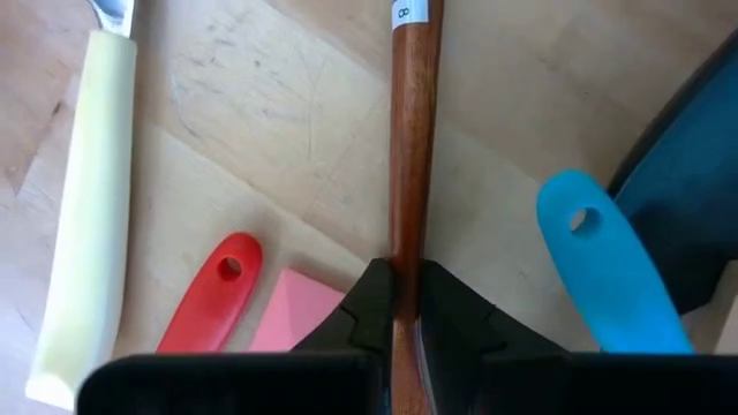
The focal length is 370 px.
distance camera point (462, 180)
Report lengths in cm. -> 10 cm
distance camera point (305, 52)
Report lengths in cm. -> 10 cm
distance camera point (46, 393)
Report lengths in cm. -> 11 cm
